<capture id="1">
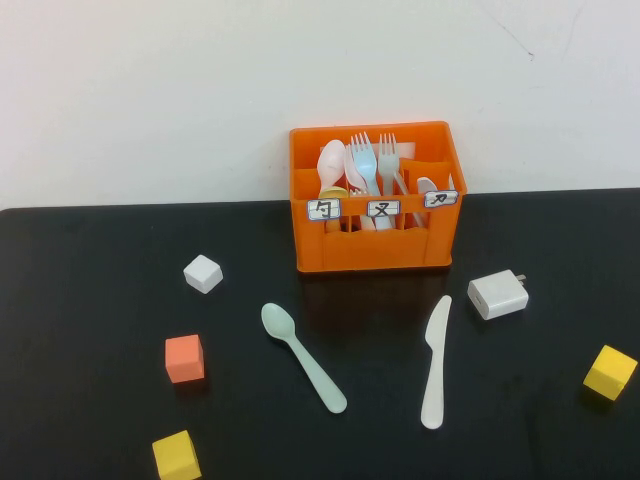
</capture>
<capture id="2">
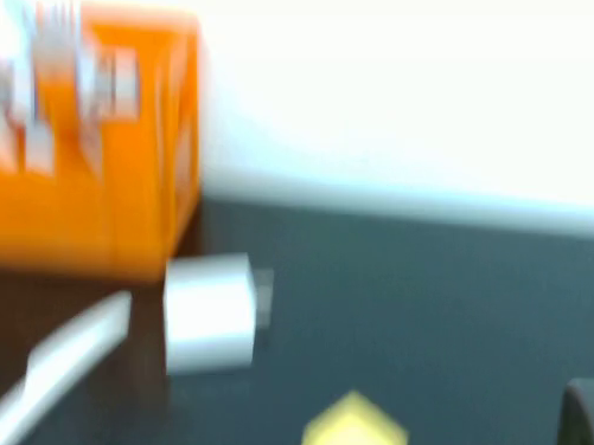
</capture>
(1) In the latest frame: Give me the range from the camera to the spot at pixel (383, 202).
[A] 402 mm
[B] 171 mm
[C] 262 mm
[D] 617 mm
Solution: [D]
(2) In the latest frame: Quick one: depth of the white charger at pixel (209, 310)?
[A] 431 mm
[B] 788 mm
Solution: [A]
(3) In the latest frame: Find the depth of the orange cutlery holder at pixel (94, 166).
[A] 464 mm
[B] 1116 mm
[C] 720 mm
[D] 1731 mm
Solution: [A]
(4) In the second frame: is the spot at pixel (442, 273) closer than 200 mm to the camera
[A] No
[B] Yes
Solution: [A]
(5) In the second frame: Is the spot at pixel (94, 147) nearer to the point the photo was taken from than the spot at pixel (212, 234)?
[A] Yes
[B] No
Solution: [A]
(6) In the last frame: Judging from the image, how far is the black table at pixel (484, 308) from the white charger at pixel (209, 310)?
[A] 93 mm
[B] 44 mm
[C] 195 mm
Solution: [C]
